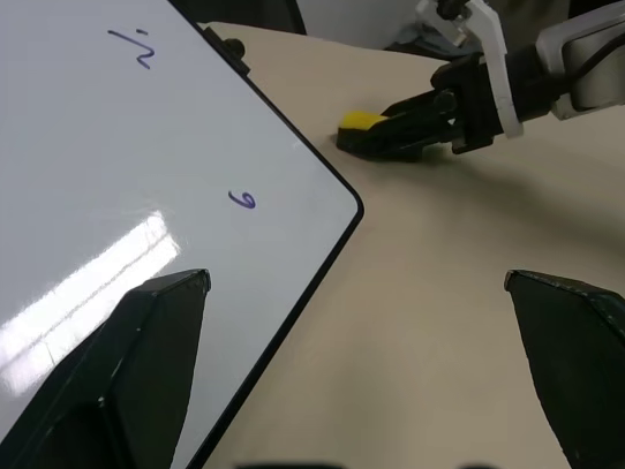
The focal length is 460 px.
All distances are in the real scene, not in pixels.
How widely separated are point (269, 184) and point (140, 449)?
0.177 m

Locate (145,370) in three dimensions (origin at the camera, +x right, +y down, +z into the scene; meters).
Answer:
(-0.025, 0.020, 0.067)

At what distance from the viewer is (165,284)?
88 mm

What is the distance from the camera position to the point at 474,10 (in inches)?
10.94

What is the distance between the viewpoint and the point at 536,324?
0.090m

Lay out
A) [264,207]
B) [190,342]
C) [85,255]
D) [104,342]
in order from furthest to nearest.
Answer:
[264,207] > [85,255] > [190,342] > [104,342]

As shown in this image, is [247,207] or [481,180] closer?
[247,207]

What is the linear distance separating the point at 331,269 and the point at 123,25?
0.160 meters

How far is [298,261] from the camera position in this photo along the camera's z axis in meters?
0.218

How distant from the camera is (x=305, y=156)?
0.859 feet

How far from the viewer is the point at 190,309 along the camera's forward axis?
0.091m

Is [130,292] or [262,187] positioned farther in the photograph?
[262,187]

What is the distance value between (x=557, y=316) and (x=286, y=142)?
0.649 ft

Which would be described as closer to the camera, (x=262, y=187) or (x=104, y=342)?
(x=104, y=342)

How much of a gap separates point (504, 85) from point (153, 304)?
0.910 ft

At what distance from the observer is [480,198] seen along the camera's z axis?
0.313 m

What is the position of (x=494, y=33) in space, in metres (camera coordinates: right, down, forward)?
(0.112, -0.124, 0.278)

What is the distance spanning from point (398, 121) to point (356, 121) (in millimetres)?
38

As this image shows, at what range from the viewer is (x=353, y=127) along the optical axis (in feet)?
1.159

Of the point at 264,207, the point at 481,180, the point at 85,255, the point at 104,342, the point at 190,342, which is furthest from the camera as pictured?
the point at 481,180

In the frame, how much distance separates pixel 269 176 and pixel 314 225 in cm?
3.4

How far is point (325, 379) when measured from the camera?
187 millimetres

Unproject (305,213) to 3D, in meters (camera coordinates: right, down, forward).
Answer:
(-0.004, -0.011, 0.237)
